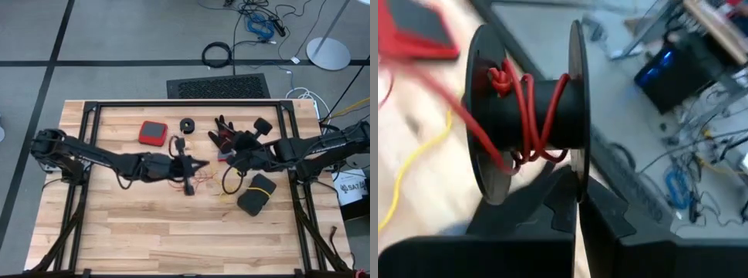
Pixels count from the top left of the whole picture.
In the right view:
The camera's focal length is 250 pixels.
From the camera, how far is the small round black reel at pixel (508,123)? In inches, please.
Around 4.0 in.
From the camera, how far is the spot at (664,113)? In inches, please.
Around 96.1 in.
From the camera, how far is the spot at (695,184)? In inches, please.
Around 81.3 in.
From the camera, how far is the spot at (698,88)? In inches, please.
Around 85.6 in.
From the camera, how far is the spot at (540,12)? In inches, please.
Around 88.3 in.
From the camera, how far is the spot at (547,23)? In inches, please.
Around 87.0 in.
